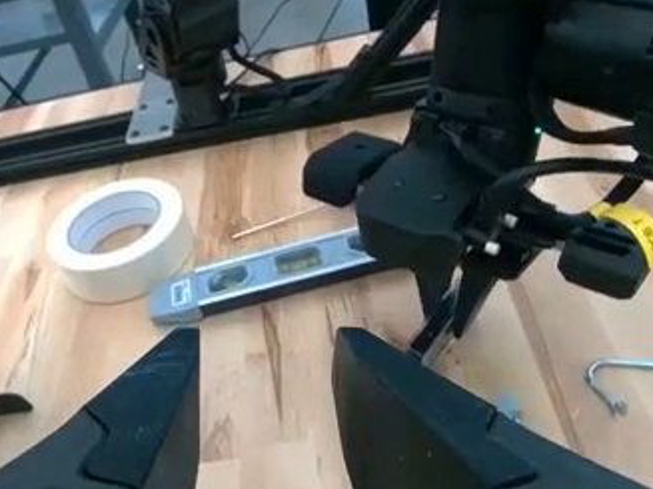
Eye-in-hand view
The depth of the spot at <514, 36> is 0.296 meters.
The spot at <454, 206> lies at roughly 0.302 meters from the camera.
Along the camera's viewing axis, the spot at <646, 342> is 0.403 meters out.
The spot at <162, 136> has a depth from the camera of 0.631 meters.
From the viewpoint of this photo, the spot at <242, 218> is 0.545 meters away.
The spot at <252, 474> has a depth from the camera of 0.366 meters.
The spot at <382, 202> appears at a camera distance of 0.307 meters.
